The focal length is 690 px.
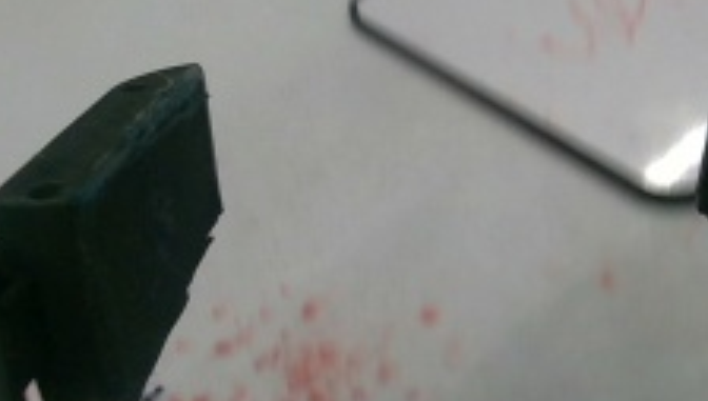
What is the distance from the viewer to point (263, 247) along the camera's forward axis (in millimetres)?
199

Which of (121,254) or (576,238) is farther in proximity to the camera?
(576,238)

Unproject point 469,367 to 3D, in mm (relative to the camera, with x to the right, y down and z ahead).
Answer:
(27, 38, 159)

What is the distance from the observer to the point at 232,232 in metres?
0.21

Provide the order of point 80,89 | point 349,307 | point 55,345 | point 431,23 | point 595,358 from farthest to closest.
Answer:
point 80,89, point 431,23, point 349,307, point 595,358, point 55,345

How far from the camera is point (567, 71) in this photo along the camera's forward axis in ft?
0.65

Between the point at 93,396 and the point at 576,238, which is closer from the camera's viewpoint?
the point at 93,396

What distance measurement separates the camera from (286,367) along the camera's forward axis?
0.17m

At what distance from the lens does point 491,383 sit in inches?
6.11

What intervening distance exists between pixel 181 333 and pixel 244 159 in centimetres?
5.9

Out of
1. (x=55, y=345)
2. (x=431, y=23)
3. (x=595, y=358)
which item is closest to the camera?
(x=55, y=345)

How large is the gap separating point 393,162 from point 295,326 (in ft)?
0.18

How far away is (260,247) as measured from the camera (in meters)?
0.20

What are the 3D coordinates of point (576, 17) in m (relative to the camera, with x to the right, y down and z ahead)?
(0.072, -0.059, 0.212)

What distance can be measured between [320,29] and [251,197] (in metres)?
0.08

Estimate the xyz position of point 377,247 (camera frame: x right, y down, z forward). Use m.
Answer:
(0.007, 0.013, 0.187)

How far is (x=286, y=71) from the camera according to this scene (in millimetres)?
243

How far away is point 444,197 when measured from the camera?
0.622 ft

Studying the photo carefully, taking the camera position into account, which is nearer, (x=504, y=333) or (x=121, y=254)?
(x=121, y=254)

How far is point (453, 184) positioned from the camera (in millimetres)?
191

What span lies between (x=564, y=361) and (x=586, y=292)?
1.8 cm

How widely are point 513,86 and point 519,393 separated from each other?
93 mm

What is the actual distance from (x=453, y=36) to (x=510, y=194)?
2.66 inches
